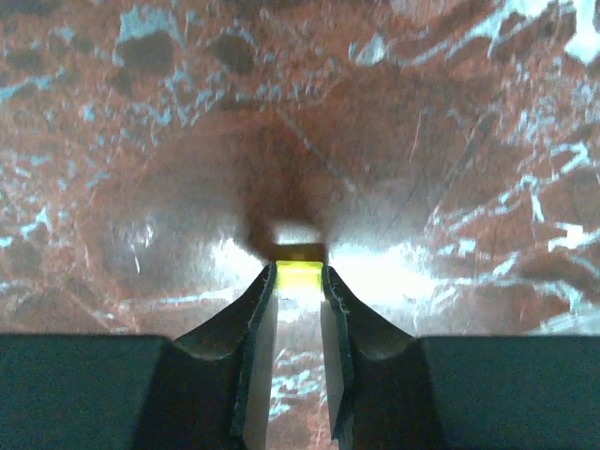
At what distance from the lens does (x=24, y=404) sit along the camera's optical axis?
31 millimetres

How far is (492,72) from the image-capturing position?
0.397 ft

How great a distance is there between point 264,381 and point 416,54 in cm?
11.0

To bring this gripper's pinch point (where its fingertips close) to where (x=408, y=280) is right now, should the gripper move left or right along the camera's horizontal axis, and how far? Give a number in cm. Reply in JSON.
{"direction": "right", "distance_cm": 5.3}

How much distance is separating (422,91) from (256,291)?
0.086 m

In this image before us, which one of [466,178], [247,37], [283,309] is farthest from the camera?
[283,309]

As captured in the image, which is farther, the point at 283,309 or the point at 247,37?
the point at 283,309

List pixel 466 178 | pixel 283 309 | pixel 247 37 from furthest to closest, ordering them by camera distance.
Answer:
pixel 283 309 > pixel 466 178 > pixel 247 37

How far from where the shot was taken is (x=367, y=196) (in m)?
0.141

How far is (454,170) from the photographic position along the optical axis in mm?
137

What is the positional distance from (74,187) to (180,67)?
0.060 metres

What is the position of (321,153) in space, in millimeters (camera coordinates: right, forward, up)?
(7, 132, 26)

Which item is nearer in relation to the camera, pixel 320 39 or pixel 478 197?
pixel 320 39

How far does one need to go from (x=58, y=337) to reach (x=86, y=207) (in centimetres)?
12.0

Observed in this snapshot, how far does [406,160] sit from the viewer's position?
13.5cm

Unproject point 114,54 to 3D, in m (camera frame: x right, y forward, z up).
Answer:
(-0.058, 0.114, 0.054)

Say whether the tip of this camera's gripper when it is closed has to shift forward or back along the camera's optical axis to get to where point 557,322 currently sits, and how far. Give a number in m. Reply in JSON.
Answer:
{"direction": "forward", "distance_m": 0.027}

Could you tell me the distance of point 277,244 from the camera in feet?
0.488

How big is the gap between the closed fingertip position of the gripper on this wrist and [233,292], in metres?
0.027

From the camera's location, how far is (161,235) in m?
0.145

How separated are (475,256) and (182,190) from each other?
123 mm

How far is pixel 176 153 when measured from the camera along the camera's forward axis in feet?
0.425

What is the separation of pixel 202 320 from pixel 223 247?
40 mm

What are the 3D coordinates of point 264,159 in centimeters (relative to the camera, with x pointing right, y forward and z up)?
(-1.3, 13.2, 2.4)

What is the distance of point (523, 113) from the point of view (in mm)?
128

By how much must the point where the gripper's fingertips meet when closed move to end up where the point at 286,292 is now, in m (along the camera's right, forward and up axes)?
(0.000, 0.011, -0.011)
